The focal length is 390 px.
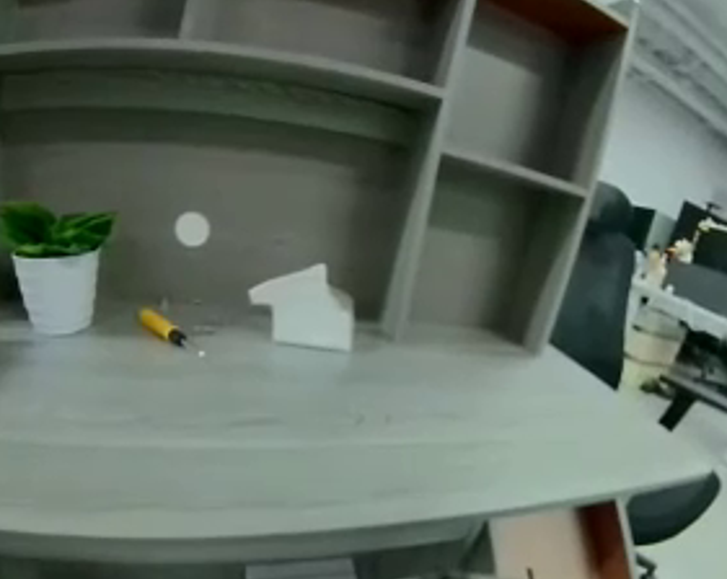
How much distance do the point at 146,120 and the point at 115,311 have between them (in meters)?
0.276

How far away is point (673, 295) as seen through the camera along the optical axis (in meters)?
2.199

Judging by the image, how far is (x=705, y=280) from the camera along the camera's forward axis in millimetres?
2006

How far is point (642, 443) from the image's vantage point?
0.364 metres

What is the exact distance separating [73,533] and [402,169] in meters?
0.605

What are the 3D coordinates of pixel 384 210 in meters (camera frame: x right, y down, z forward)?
(0.032, -0.127, 0.641)

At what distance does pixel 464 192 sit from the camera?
655 millimetres

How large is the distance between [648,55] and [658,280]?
220.8 centimetres

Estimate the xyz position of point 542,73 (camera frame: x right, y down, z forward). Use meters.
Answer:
(0.288, -0.386, 0.621)

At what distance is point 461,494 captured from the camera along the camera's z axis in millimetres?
264

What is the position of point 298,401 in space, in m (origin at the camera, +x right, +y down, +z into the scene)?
(-0.065, 0.108, 0.373)

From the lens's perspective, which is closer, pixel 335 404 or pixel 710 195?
pixel 335 404

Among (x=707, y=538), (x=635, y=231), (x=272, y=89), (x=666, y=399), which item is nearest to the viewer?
(x=272, y=89)

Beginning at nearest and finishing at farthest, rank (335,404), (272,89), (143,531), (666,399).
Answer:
(143,531) < (335,404) < (272,89) < (666,399)

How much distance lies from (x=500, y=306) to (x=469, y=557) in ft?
1.580

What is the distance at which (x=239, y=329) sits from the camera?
539 mm

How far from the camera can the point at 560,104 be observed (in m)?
0.634

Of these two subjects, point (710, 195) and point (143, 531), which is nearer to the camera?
point (143, 531)

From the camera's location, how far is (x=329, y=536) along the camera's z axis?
8.88 inches

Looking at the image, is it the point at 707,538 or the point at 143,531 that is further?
the point at 707,538

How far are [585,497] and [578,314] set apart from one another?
89.5 centimetres

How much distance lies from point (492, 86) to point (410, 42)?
15.0 cm

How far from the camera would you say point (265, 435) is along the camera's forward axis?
0.314m
